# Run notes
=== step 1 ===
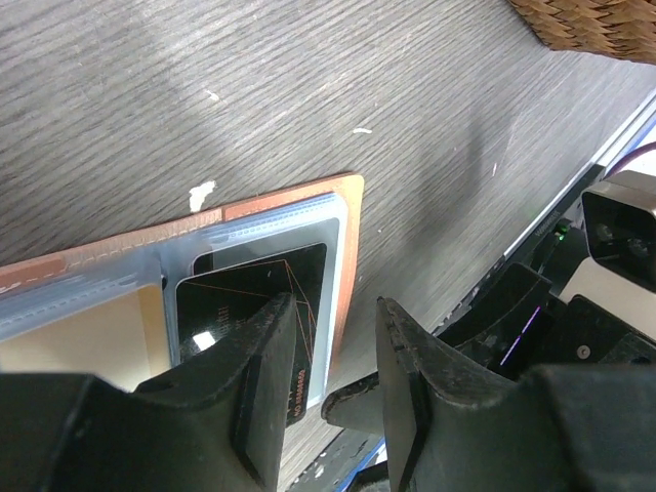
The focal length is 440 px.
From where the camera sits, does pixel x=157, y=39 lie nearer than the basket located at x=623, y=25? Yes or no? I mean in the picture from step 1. yes
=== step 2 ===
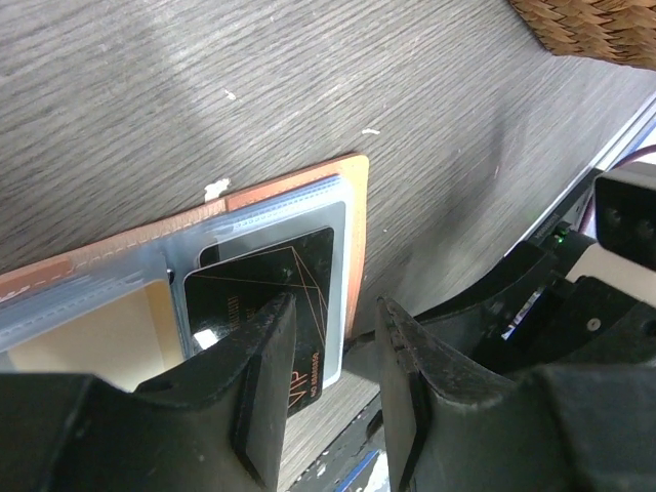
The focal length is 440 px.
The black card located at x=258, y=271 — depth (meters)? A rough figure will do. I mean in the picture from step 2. 0.14
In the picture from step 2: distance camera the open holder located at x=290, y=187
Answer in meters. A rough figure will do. 0.14
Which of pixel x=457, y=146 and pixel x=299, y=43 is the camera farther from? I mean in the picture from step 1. pixel x=457, y=146
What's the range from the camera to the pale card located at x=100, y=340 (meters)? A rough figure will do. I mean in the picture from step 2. 0.11
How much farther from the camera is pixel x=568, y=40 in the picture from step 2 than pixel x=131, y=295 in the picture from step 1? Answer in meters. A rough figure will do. 0.08
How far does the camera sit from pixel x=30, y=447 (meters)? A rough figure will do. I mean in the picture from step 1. 0.03
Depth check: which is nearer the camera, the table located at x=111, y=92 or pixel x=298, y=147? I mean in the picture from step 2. table located at x=111, y=92
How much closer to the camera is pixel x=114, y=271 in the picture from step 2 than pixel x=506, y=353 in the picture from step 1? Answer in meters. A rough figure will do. 0.09
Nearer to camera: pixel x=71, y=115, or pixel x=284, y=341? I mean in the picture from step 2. pixel x=71, y=115
